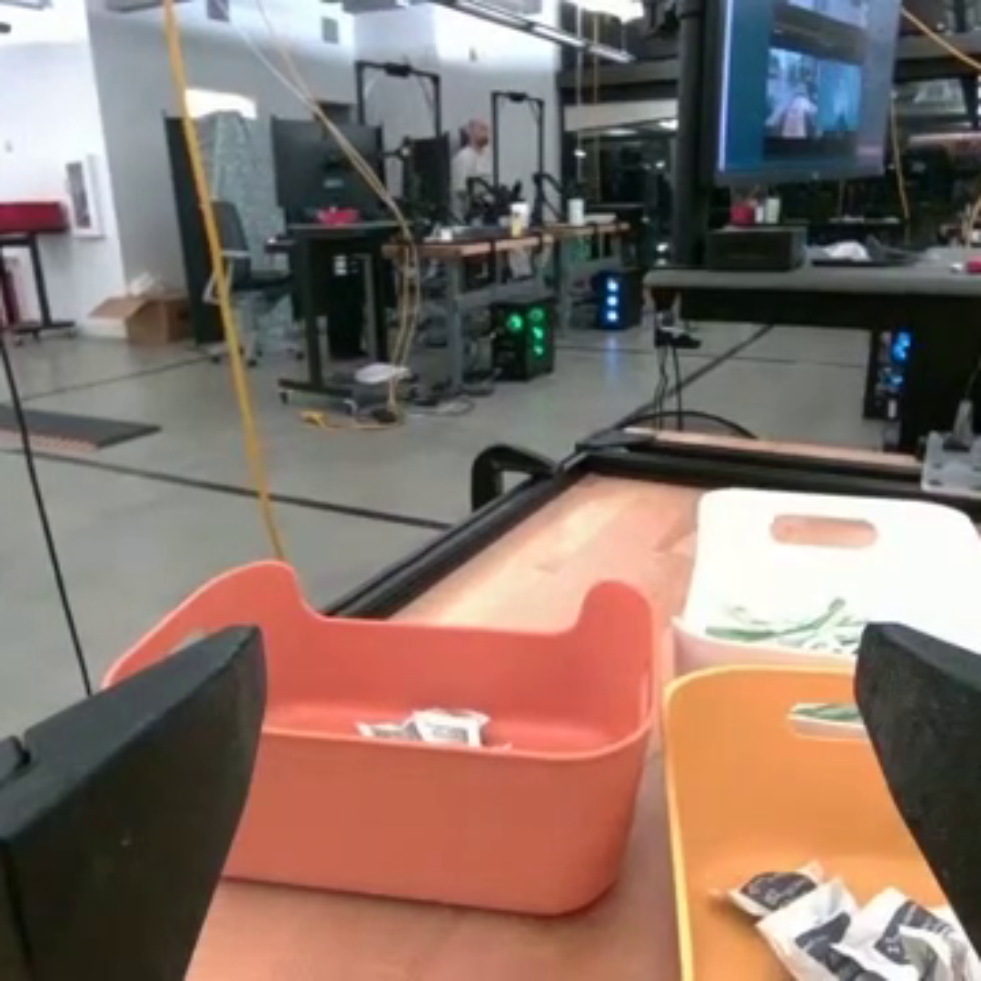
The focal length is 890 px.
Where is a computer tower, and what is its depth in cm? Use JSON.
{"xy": [519, 317], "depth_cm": 400.4}
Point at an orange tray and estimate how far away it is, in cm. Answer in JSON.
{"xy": [489, 829], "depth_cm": 29.5}
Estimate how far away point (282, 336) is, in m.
4.24
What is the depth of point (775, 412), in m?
3.48
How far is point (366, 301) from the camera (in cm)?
385.2
